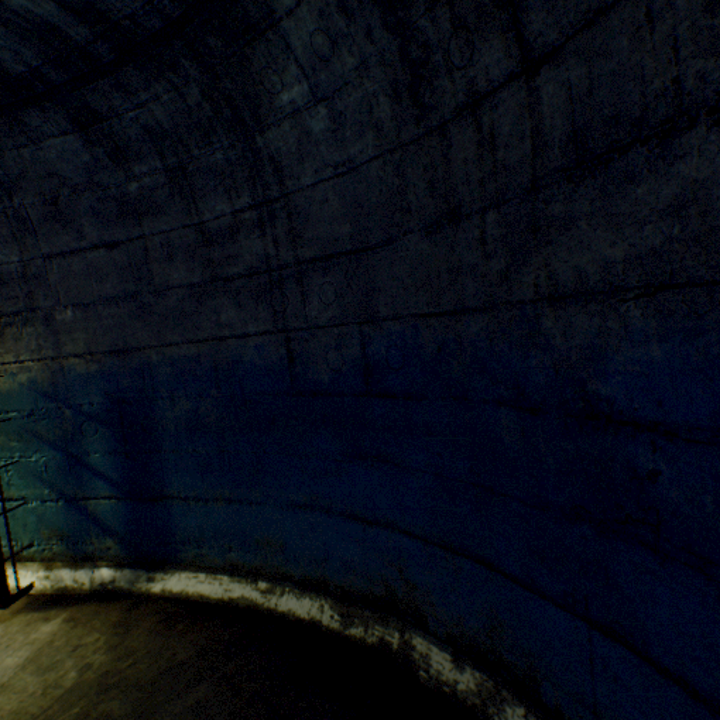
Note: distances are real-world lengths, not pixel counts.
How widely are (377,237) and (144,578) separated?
265 cm

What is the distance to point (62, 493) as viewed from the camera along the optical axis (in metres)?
3.01

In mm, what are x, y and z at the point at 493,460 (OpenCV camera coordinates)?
(479, 367, 1688)

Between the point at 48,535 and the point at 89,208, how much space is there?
2.28 metres

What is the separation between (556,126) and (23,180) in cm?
296

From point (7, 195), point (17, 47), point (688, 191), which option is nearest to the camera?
point (688, 191)

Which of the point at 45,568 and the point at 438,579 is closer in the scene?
the point at 438,579

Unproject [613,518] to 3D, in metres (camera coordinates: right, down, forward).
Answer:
(0.70, 0.44, 1.33)

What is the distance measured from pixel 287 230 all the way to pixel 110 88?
1138 millimetres

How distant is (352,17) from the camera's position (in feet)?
5.38

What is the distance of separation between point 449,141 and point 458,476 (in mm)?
1257

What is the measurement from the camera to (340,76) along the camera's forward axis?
71.4 inches

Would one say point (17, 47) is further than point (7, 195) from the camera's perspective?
No

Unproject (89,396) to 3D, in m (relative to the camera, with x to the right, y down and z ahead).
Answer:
(-1.80, 0.24, 2.89)

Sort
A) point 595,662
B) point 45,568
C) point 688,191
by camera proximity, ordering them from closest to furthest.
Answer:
point 688,191, point 595,662, point 45,568

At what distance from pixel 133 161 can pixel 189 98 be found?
57 centimetres

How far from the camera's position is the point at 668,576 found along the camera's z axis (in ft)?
3.93

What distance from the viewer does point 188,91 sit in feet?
6.98

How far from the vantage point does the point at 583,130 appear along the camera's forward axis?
1.22 meters

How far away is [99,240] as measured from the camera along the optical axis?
8.92 feet

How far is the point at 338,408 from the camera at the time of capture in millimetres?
2254

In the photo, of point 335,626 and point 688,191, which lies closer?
point 688,191

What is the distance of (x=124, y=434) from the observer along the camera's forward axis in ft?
9.41
